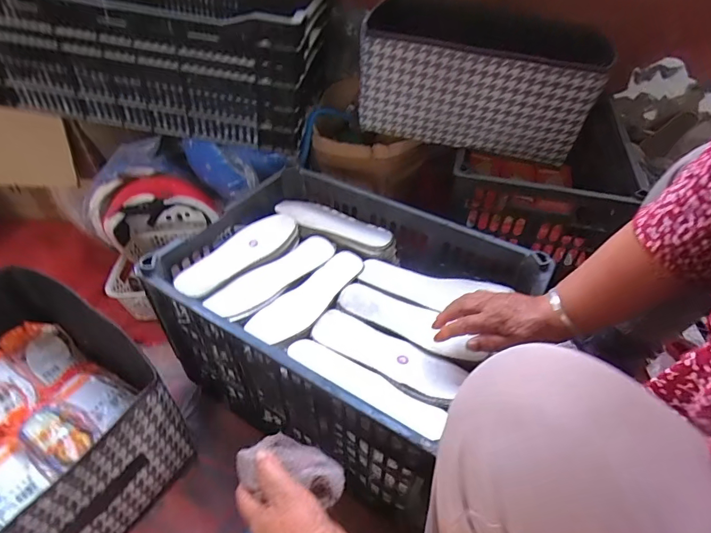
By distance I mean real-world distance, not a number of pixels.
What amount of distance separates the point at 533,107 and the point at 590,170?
0.394m

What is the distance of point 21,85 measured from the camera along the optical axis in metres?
0.789

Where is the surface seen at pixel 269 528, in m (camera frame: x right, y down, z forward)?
(-0.069, 0.208, 0.325)

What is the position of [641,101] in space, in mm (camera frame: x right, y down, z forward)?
(749, -431, 1073)

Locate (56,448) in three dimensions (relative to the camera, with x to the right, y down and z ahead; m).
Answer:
(-0.435, 0.265, 0.597)

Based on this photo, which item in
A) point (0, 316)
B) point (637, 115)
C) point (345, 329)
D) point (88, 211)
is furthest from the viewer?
point (637, 115)

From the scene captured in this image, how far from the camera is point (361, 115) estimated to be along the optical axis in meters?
0.817

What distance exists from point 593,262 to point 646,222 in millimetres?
67

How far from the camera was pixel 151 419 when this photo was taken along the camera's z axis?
1.796 feet

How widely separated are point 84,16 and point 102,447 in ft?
2.298

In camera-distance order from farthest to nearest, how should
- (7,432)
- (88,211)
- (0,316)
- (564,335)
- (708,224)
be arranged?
(88,211) > (0,316) > (7,432) > (564,335) > (708,224)

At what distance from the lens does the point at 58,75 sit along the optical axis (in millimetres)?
781

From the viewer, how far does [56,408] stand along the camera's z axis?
0.636 m

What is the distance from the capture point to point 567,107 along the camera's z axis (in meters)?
0.709

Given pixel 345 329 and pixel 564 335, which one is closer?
pixel 564 335

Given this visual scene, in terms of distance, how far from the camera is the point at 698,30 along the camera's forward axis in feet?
3.134

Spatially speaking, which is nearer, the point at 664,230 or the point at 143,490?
the point at 664,230

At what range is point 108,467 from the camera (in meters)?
0.517

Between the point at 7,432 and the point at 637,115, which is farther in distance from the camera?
the point at 637,115

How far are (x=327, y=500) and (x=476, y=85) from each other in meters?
0.673

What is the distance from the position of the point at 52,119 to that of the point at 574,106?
1.005 metres

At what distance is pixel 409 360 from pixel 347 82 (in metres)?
0.893

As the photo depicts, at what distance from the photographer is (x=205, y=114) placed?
77.3 cm
